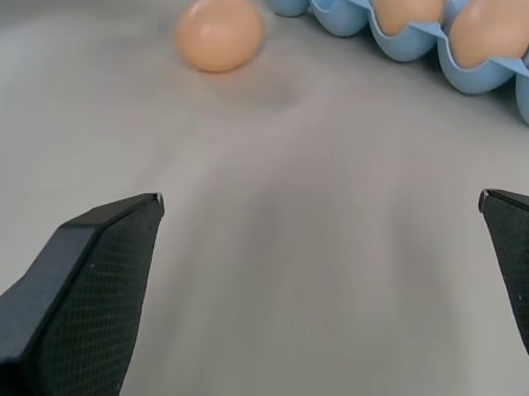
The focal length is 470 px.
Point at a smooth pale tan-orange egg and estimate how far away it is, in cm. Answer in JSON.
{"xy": [220, 30], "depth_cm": 23.5}
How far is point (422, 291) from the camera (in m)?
0.160
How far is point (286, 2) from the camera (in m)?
0.304
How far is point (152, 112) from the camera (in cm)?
22.2
